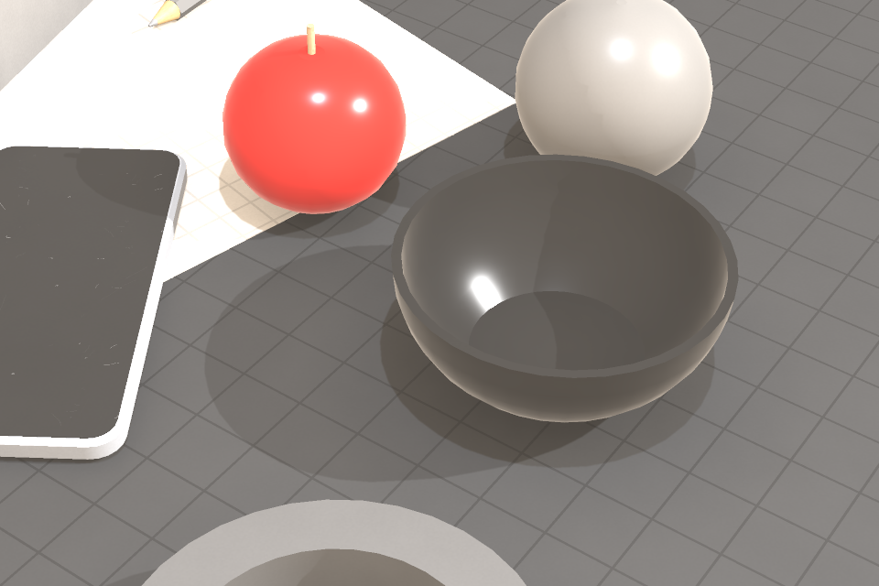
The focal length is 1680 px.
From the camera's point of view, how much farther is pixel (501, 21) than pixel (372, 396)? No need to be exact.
Around 160mm.
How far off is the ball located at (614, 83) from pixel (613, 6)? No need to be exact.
Around 28mm.
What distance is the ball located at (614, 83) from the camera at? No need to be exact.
Around 537mm.
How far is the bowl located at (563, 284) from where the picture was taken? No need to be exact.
Around 535mm.
